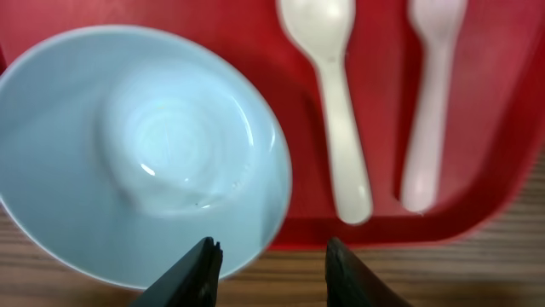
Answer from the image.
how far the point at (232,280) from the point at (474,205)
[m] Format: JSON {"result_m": 0.176}
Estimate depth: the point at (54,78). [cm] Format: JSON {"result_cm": 11.6}
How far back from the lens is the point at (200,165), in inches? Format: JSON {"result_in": 6.2}
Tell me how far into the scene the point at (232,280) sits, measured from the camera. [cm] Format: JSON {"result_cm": 20.5}
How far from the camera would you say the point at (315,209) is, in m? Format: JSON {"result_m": 0.181}
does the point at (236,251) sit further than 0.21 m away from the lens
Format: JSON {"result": false}
